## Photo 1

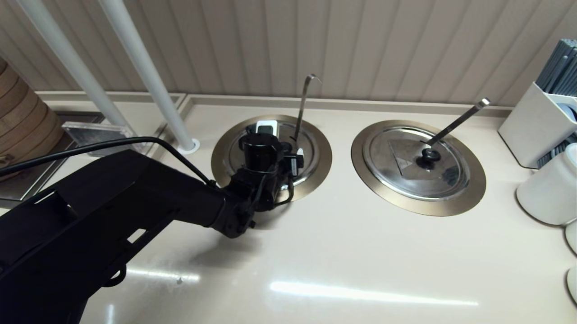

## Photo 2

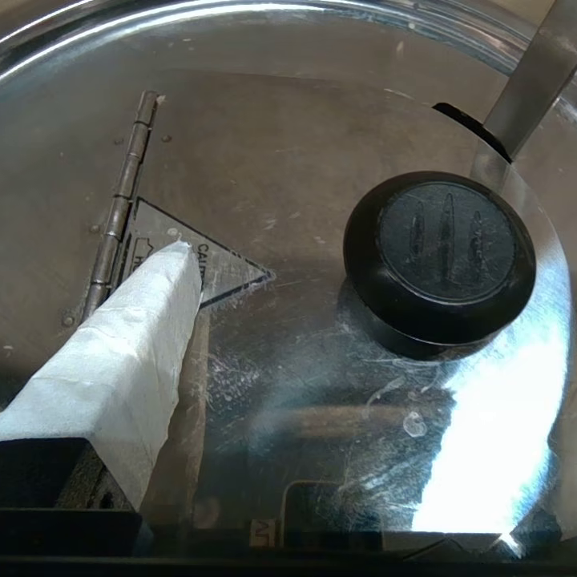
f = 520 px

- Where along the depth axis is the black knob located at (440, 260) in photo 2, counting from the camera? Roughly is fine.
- The camera is 12 cm from the black knob located at (440, 260) in photo 2.
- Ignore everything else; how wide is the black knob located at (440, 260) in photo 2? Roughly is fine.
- It's about 4 cm across.
